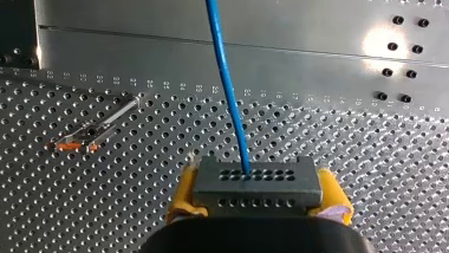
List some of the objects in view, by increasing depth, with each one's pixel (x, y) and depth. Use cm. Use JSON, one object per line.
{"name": "metal tool with orange tips", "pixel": [90, 136], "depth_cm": 31.0}
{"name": "black screw", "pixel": [397, 20], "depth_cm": 41.1}
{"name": "black screw", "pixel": [424, 23], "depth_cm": 41.7}
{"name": "black screw", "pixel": [4, 59], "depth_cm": 42.1}

